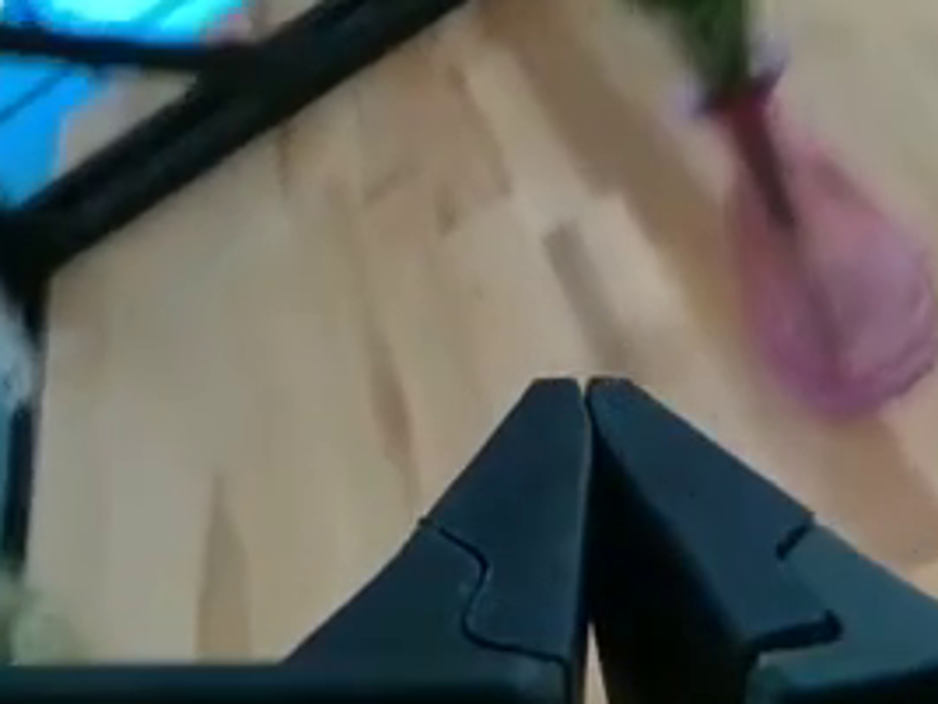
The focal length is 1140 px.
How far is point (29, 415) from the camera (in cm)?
67.0
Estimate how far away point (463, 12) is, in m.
0.71
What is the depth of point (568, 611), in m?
0.06
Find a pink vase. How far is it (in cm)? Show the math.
Position in the image: (834, 267)
Edge pixels: (743, 303), (867, 194)
Size in pixels = sqrt((867 - 743)^2 + (303 - 194)^2) = 165 px
Actual size ≈ 5.5 cm
Distance = focal length * actual size / size in pixels = 1140 * 5.5 / 165 = 38.0 cm
